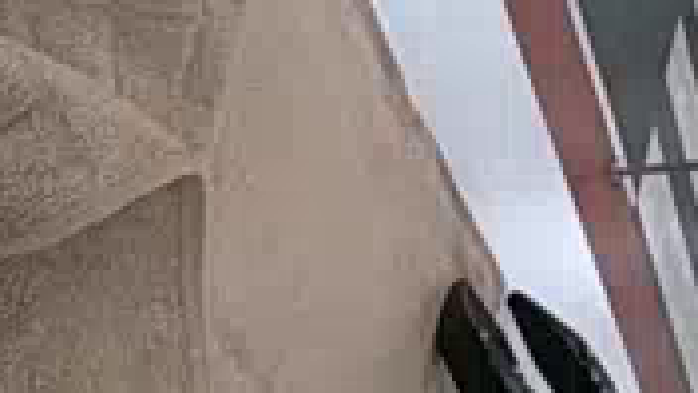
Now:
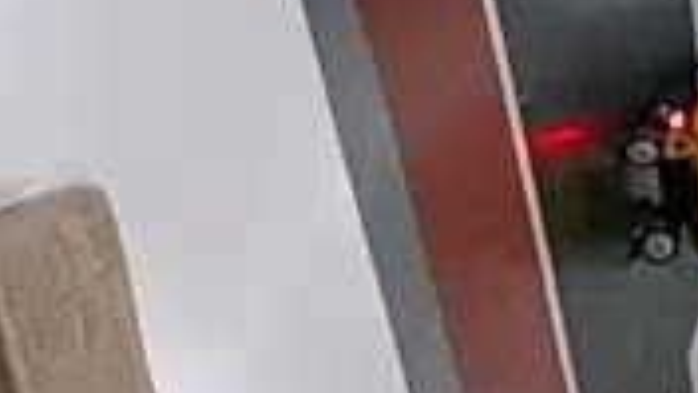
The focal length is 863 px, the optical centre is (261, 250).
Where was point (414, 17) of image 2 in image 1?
out of view
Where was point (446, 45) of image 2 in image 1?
out of view
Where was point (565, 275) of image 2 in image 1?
out of view
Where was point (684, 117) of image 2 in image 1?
out of view
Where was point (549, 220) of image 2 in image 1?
out of view
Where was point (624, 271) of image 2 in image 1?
out of view
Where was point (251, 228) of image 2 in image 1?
out of view
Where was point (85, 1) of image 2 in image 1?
out of view
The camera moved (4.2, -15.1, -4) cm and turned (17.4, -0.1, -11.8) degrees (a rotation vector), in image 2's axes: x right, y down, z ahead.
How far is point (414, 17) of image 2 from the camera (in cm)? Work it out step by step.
Match in image 1: out of view, so can't triangulate
Depth by eye ≈ 253.0 cm
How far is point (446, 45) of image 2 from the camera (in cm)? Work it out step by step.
Match in image 1: out of view, so can't triangulate
Depth by eye ≈ 269.1 cm
